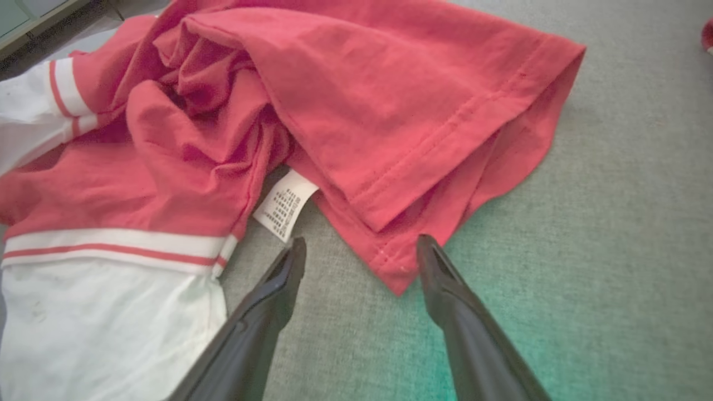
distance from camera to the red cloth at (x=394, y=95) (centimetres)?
Roughly 12 cm from the viewpoint.

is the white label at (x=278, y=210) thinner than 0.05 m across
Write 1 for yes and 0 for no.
1

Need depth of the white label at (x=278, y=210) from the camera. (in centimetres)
Approximately 14 cm.

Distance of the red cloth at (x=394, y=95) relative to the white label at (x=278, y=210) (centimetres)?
Approximately 8 cm.

